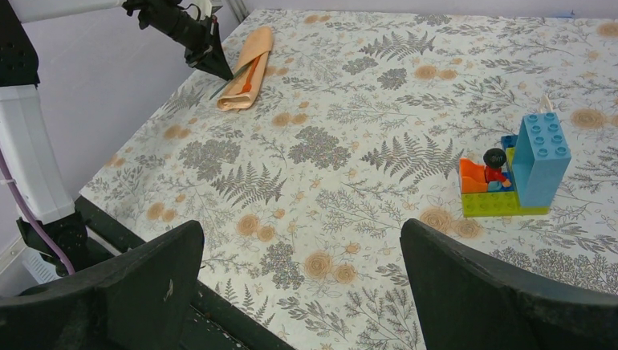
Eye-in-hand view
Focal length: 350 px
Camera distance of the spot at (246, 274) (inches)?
approximately 20.3 in
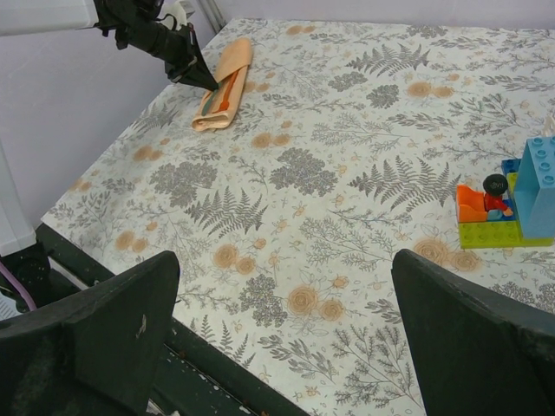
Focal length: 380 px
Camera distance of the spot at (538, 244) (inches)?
approximately 16.5 in
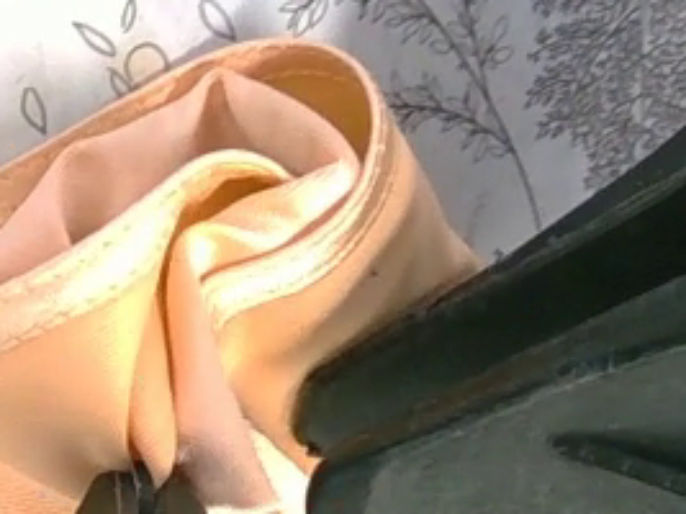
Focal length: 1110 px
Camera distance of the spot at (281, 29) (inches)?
approximately 7.2 in
